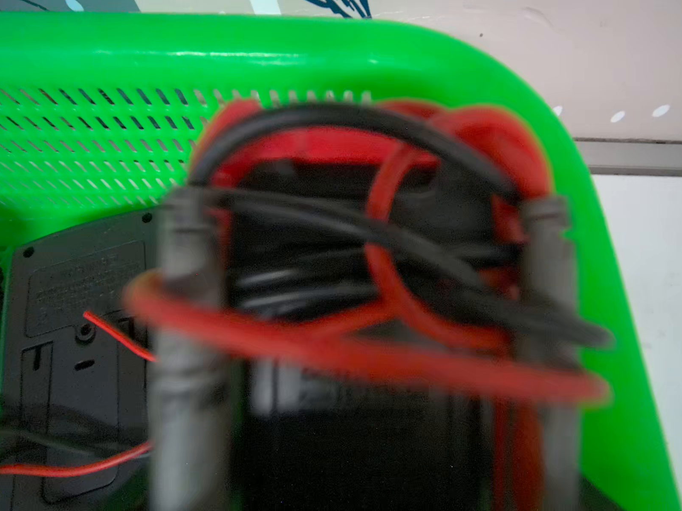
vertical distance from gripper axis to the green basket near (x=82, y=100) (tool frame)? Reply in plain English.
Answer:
Around 88 mm up, I think.
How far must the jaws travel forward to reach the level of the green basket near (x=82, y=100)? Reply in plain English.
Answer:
63 mm from the fingertips.
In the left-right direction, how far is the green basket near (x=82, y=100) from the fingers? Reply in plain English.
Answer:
It's 109 mm left.
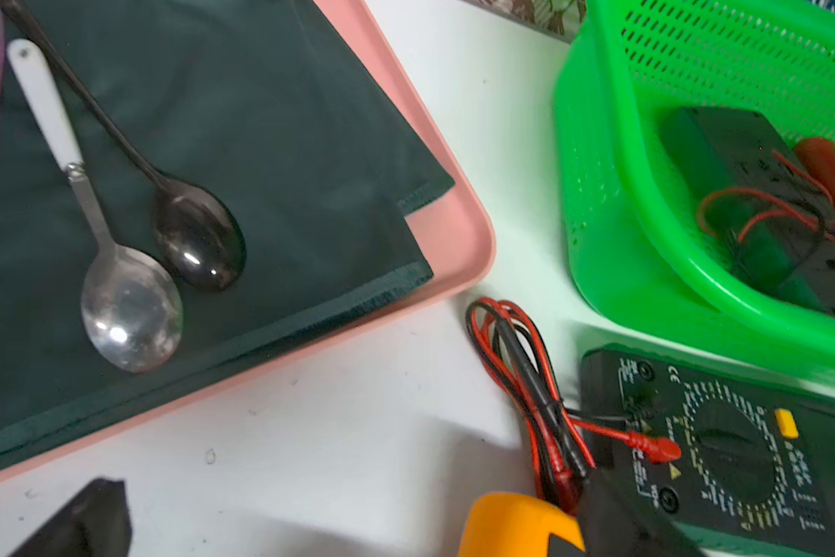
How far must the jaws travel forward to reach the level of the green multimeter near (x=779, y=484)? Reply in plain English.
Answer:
99 mm from the fingertips.
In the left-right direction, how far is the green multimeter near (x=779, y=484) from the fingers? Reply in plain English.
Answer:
It's 204 mm right.
